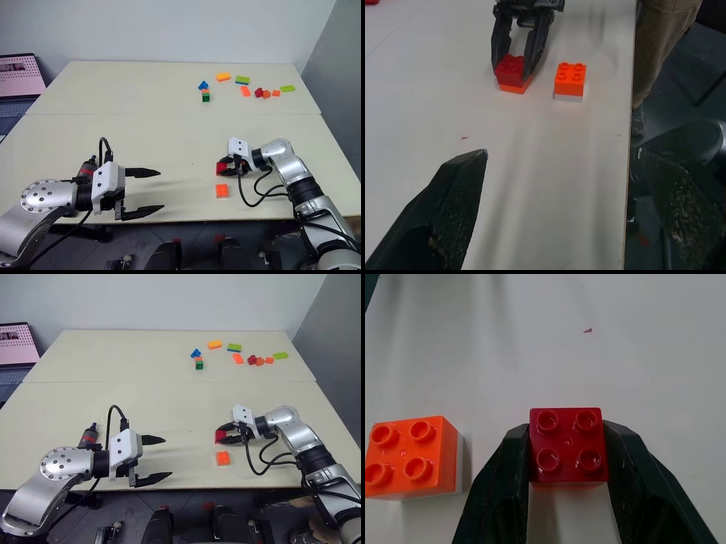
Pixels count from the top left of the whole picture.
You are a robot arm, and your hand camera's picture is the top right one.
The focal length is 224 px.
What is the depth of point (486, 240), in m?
0.173
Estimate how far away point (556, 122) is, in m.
0.234
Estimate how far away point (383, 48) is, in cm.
33.7
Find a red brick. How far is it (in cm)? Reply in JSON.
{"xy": [510, 67], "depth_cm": 24.3}
